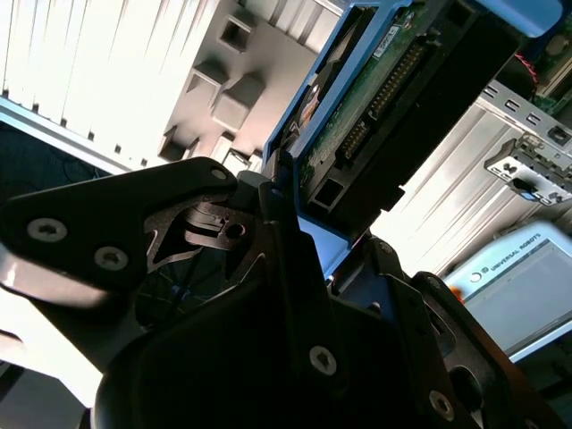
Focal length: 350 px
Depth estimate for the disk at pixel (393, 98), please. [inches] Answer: 4.5
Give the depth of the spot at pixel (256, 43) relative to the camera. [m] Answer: 0.412
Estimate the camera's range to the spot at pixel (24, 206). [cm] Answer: 6.9
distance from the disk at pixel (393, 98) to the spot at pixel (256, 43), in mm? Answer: 346
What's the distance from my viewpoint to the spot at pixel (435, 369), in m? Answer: 0.081
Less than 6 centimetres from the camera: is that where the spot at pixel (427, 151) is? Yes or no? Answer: No
